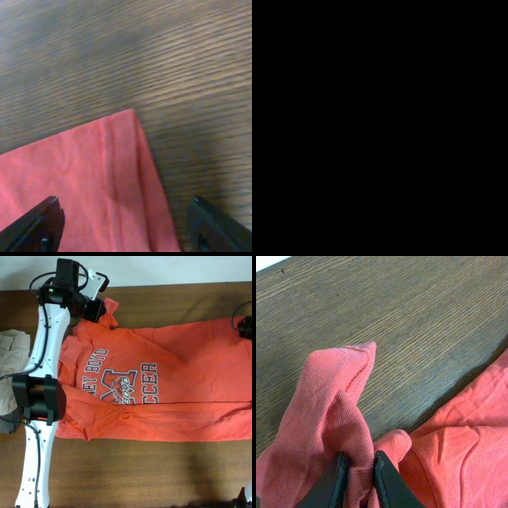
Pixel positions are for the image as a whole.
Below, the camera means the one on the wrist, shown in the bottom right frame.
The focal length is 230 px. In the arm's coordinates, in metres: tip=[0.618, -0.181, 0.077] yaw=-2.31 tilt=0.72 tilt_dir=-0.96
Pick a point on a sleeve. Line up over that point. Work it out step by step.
Sleeve: at (326, 424)
Spot straight below the gripper: (360, 462)
Offset right in the picture: about -0.014 m
Offset up in the picture: about 0.016 m
Picture right, in the arm's axes = (cos(yaw), sin(yaw)) = (cos(-2.31), sin(-2.31)) = (-0.674, -0.739)
Picture up, in the arm's axes = (-sin(yaw), cos(yaw)) = (0.739, -0.674)
Move = offset right * picture right + offset up * picture up = -0.014 * (-0.674, -0.739) + 0.016 * (0.739, -0.674) = (0.021, 0.000) m
Goal = tip + move = (0.618, -0.181) + (0.021, 0.000) = (0.639, -0.181) m
Distance to move = sqrt(0.021^2 + 0.000^2) = 0.021 m
Lined up already (within 0.02 m)? 0.021 >= 0.02, so no
